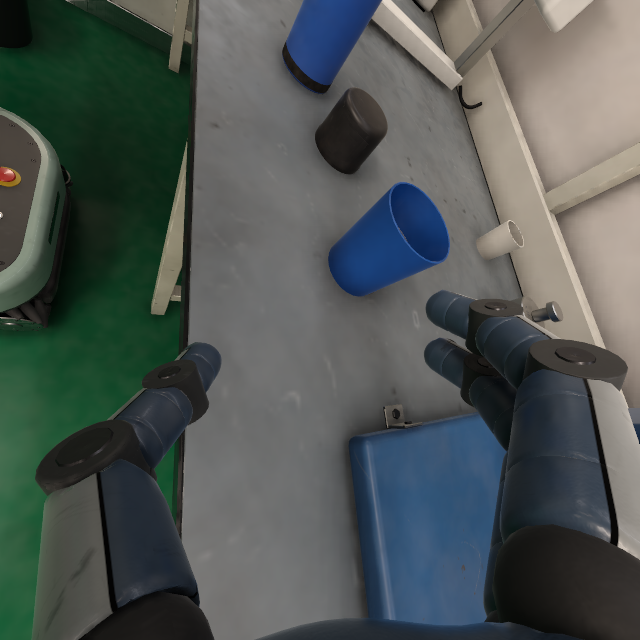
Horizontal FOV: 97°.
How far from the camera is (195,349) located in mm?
119

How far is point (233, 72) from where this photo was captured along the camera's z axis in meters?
0.33

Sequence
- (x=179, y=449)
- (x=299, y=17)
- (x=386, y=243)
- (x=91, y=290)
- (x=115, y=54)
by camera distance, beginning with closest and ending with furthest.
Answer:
(x=179, y=449) → (x=386, y=243) → (x=299, y=17) → (x=91, y=290) → (x=115, y=54)

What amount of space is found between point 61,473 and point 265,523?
0.607ft

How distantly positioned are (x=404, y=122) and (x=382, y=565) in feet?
2.16

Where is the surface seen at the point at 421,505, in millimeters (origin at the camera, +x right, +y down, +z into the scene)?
(92, 167, 255)

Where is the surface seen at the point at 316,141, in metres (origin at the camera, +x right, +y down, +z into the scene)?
(-0.005, -0.232, 0.368)

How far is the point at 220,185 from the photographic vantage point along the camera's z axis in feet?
0.89

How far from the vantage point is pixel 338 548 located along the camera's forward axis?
23.3cm

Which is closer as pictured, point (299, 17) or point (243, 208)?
point (243, 208)

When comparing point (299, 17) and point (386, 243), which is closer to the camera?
point (386, 243)

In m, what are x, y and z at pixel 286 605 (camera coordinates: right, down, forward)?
(-0.024, 0.203, 0.201)

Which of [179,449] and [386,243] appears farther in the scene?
[386,243]

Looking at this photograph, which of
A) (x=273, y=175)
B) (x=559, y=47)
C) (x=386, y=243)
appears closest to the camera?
(x=386, y=243)

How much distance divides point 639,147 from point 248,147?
65.2 cm

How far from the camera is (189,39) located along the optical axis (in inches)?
45.47

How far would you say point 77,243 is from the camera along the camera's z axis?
2.865 ft

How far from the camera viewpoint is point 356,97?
1.083ft

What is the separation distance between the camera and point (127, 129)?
41.88 inches

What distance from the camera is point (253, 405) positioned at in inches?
8.99

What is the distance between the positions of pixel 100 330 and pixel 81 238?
0.993 ft

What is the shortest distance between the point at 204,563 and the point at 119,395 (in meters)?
0.82

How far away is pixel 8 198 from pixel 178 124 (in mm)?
814
